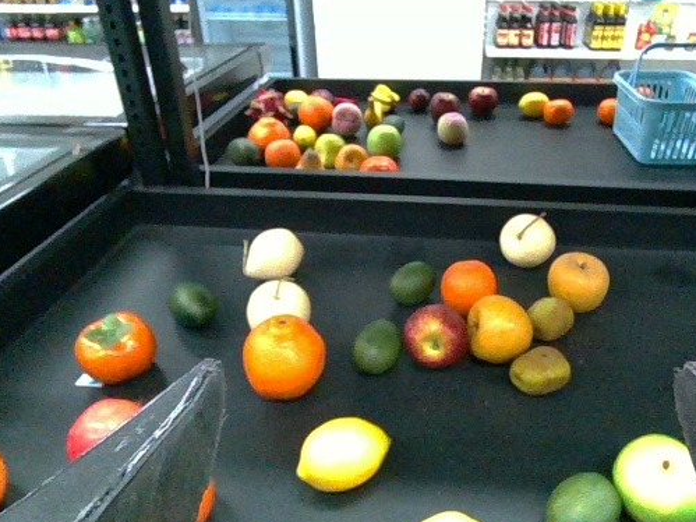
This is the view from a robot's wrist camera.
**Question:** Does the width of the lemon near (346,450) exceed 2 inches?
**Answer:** yes

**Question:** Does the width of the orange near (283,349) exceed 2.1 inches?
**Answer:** yes

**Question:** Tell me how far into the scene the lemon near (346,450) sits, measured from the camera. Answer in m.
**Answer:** Estimated at 0.547 meters.

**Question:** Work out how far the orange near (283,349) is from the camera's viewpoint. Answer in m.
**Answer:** About 0.637 meters from the camera.

